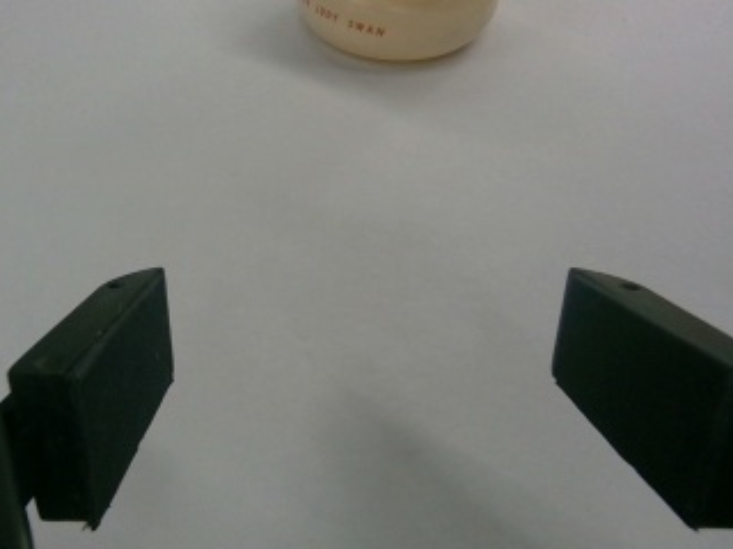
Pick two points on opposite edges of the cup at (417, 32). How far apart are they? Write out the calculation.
True size ≈ 8.0 cm
Edges: (314, 32), (479, 32)
Size in pixels = 479 - 314 = 165 px
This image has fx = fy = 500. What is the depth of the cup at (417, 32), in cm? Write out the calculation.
Depth = focal length × true size / size in pixels = 500 × 8.0 / 165 = 24.2 cm
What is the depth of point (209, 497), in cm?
13.2
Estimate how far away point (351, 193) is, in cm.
19.6
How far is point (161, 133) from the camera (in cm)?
21.7
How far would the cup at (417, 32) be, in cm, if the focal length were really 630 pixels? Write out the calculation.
Depth = focal length × true size / size in pixels = 630 × 8.0 / 165 = 30.5 cm
